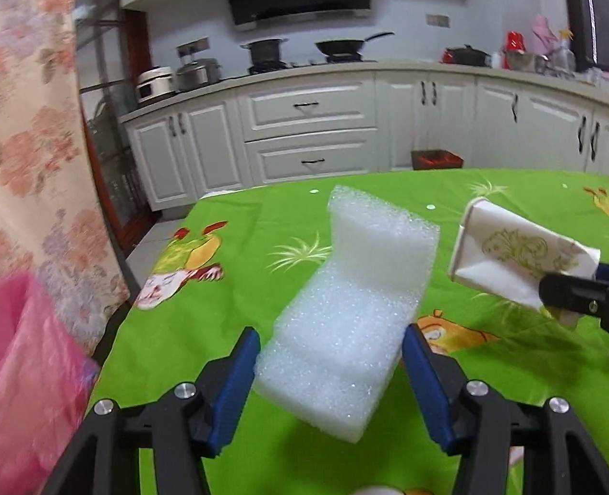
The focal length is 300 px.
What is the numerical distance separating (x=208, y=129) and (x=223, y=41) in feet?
2.604

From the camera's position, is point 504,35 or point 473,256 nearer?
point 473,256

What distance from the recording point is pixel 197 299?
0.239 meters

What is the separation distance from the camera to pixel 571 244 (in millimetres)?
107

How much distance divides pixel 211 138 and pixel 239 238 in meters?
1.460

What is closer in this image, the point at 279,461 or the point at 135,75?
the point at 279,461

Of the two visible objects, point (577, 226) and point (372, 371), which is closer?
point (372, 371)

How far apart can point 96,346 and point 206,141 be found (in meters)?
1.386

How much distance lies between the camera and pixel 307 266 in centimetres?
25.3

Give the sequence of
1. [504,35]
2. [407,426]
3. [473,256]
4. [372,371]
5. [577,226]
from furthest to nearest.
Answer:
[504,35]
[577,226]
[473,256]
[407,426]
[372,371]

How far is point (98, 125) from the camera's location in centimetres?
148.8

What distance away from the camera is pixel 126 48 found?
4.942ft

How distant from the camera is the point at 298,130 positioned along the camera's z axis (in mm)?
1515

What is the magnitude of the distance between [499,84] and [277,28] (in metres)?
1.434

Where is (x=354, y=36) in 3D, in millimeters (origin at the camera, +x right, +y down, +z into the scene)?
(296, -1425, 1610)

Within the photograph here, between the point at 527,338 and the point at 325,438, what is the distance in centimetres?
14.4

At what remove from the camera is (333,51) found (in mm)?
1455

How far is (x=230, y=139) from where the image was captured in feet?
5.102

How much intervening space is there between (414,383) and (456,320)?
0.350 feet

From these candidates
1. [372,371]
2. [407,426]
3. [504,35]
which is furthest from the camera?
[504,35]

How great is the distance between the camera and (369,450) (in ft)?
0.394

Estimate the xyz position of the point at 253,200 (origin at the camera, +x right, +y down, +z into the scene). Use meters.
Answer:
(-0.067, -0.062, 0.385)

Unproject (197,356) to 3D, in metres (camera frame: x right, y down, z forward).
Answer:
(-0.076, 0.074, 0.188)
